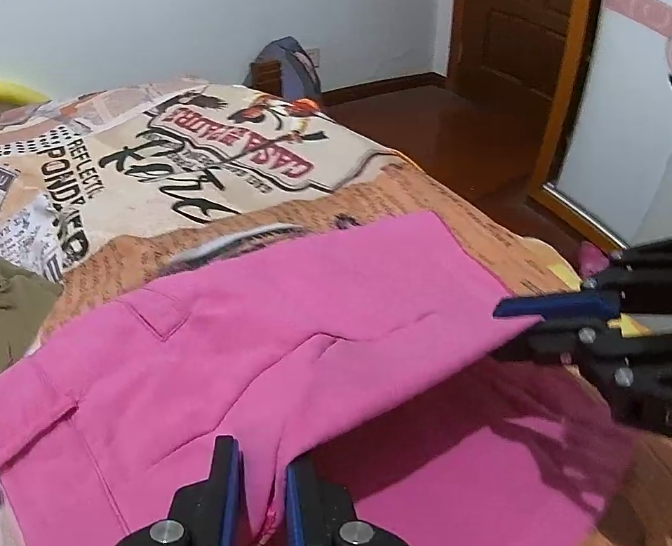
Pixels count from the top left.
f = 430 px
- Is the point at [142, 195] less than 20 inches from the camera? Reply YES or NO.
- YES.
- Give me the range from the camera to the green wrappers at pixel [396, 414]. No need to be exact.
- I'd need a view that shows the green wrappers, and this one doesn't.
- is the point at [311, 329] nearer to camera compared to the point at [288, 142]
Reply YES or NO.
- YES.
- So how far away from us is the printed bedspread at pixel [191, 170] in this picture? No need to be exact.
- 18 inches.
